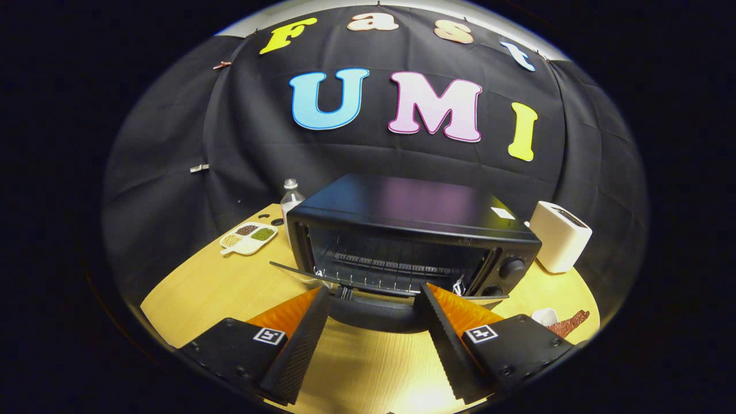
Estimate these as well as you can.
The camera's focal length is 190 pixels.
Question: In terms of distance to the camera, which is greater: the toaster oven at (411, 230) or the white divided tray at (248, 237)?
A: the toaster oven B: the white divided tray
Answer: B

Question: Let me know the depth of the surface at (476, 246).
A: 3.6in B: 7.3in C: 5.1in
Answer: B

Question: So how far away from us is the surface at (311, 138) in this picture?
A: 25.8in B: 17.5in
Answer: A

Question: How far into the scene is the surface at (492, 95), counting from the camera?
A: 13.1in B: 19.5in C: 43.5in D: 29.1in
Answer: B

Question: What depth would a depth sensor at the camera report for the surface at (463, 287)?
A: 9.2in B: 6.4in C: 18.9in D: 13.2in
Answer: A

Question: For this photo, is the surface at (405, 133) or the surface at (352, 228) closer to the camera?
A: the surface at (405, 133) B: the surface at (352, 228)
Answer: B

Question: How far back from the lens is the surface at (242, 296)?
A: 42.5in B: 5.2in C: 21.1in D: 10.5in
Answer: D

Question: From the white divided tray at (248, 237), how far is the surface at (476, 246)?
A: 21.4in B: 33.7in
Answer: A

